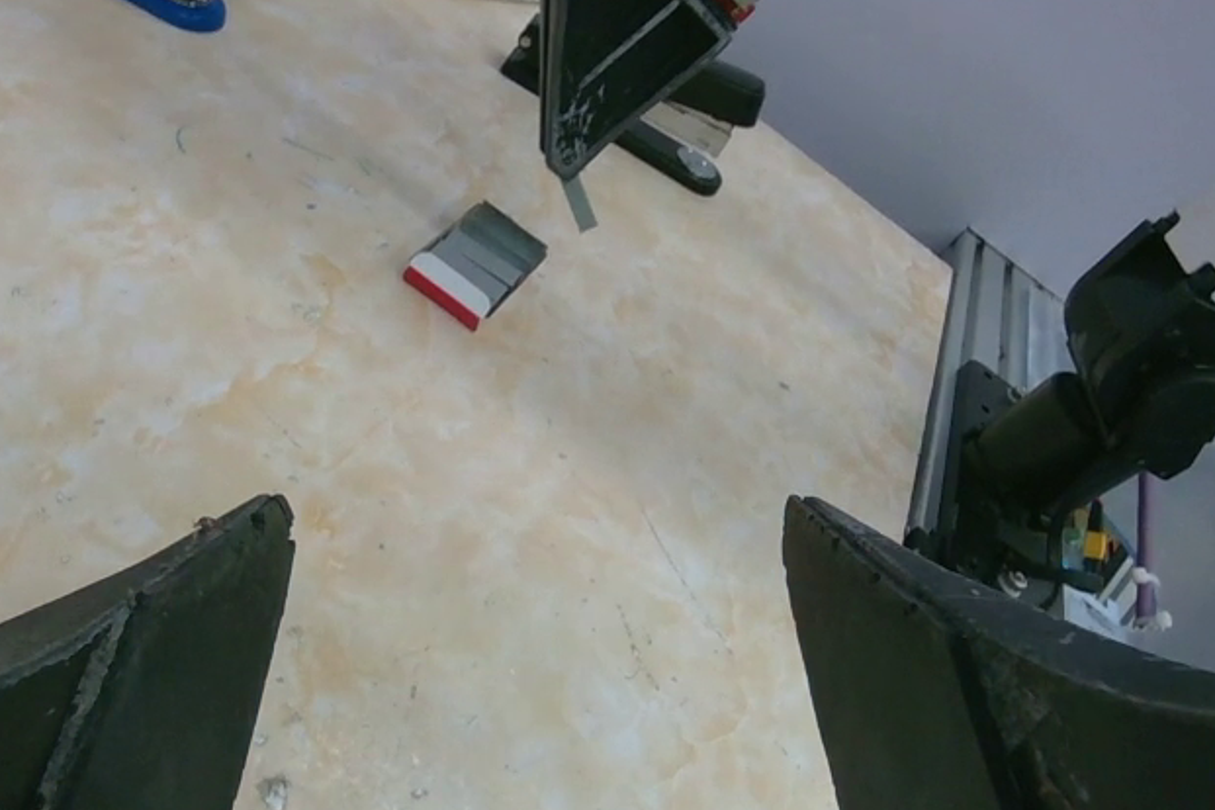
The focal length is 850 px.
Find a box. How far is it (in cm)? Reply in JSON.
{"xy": [474, 263], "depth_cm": 37.0}
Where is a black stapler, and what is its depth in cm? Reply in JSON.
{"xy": [677, 132], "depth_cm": 51.6}
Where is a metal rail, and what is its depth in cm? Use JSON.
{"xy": [973, 300], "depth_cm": 61.9}
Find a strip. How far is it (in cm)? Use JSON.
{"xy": [580, 202], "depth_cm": 37.5}
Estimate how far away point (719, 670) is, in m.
0.308
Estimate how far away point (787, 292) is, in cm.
50.3
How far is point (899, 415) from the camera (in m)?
0.475
